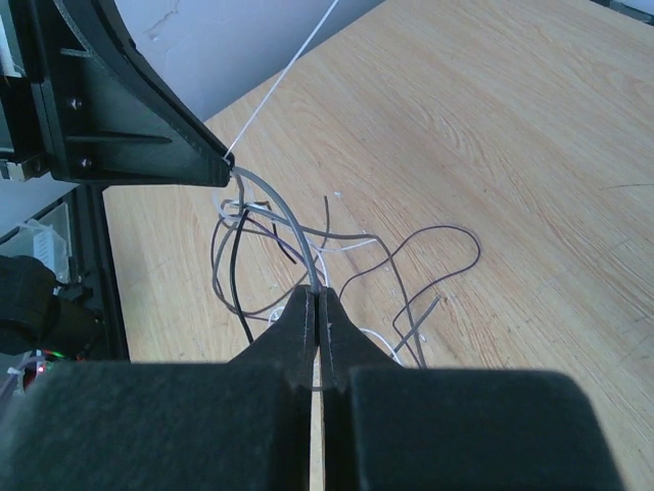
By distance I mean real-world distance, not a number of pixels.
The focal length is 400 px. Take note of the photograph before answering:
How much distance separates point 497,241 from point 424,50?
311 mm

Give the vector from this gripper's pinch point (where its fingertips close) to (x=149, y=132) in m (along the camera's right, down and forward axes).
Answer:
(-0.084, -0.076, 0.050)

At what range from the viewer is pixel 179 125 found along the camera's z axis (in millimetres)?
197

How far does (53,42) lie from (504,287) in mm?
357

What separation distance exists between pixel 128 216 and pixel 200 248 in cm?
17.1

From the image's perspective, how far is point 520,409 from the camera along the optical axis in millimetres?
32

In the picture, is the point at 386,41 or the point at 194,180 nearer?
the point at 194,180

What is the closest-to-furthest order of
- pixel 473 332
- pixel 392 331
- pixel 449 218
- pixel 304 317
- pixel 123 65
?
pixel 304 317, pixel 123 65, pixel 473 332, pixel 392 331, pixel 449 218

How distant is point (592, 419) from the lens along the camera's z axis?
0.03 meters

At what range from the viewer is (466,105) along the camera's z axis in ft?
1.55

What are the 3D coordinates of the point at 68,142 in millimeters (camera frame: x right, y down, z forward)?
(-128, -52, 195)

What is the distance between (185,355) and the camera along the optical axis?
447 mm

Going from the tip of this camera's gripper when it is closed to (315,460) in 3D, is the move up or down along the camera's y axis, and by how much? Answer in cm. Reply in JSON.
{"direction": "down", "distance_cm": 2.6}

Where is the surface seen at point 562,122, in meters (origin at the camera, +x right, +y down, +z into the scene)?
(0.245, -0.132, 0.418)

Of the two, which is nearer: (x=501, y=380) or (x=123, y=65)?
(x=501, y=380)

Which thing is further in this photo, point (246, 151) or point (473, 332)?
point (246, 151)

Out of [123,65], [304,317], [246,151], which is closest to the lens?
[304,317]

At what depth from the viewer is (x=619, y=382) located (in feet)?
0.97

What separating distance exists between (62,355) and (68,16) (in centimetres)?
43.0

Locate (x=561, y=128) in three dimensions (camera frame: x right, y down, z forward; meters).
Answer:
(0.242, -0.125, 0.415)

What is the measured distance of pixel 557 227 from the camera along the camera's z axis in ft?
1.21

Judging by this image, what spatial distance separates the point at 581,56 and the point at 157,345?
587mm

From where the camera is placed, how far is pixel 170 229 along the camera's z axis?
556 mm

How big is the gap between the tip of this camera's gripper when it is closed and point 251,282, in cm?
32.5

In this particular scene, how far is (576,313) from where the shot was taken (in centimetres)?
32.9

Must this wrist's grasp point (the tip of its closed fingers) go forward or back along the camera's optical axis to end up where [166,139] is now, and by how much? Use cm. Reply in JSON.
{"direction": "forward", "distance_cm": 5.1}

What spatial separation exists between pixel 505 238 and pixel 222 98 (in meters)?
0.55
